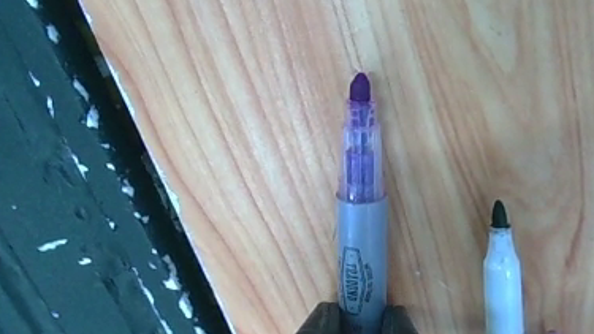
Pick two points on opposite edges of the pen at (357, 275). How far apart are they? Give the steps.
Physical size ≈ 1.1 cm
Edge pixels: (339, 275), (385, 275)
Apparent size = 385 - 339 = 46 px
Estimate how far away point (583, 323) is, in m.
0.146
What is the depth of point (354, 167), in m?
0.131
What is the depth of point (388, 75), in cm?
12.5
